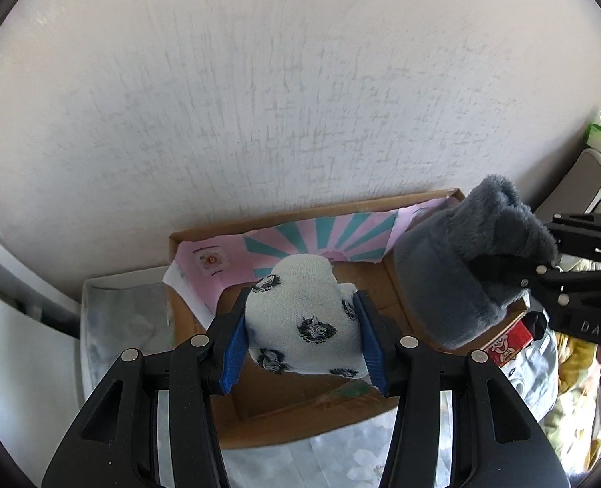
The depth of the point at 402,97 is 152mm.
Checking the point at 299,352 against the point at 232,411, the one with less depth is the point at 299,352.
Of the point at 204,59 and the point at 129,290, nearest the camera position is the point at 204,59.
